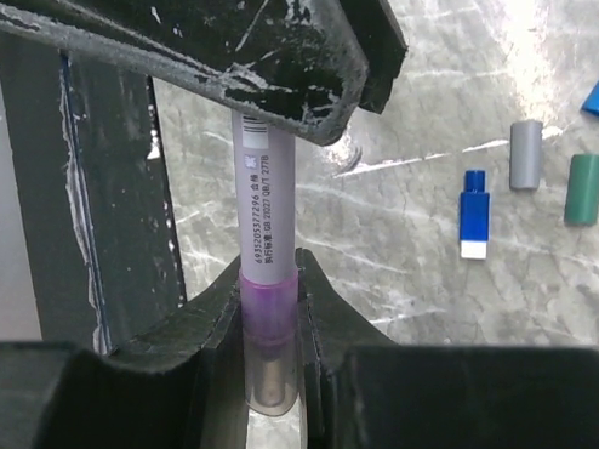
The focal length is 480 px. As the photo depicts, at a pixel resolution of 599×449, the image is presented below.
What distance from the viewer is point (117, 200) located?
30.2cm

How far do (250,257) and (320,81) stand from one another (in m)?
0.042

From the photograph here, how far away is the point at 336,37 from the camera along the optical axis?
0.205 ft

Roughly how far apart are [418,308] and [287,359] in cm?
15.0

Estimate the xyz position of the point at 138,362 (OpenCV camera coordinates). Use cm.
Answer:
(-2.2, 1.9, 6.7)

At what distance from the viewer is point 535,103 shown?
8.64 inches

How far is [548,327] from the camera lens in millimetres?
226

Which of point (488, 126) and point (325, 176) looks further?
point (325, 176)

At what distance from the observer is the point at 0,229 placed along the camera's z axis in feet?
1.099

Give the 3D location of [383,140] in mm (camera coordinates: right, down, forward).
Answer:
(43, -43, 244)

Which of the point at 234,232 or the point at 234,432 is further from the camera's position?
the point at 234,232

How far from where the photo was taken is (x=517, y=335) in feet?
0.757

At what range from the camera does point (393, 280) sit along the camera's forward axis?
24.8 centimetres

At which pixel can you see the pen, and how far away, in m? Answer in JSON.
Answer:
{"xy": [263, 204], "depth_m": 0.090}

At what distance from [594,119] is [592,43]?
3.4cm

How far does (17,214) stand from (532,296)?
0.326 m

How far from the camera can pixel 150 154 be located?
29.2 centimetres

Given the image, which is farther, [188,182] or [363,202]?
[188,182]
